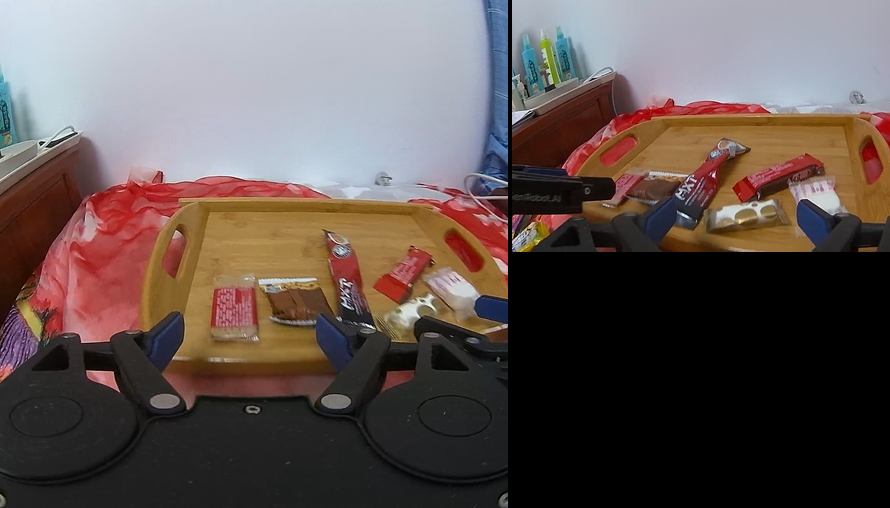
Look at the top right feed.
the wooden tray at (855, 130) depth value ... 29.2 centimetres
estimated width of the red chocolate bar at (779, 177) ... 2.6 centimetres
the red chocolate bar at (779, 177) max extent ... 9.2 centimetres
the gold-dotted packet at (747, 216) estimated length ... 6.5 centimetres
farther object (the long red MXT stick at (707, 182) | the gold-dotted packet at (747, 216)) ... the long red MXT stick
the red chocolate bar at (779, 177) camera distance ... 22.3 centimetres
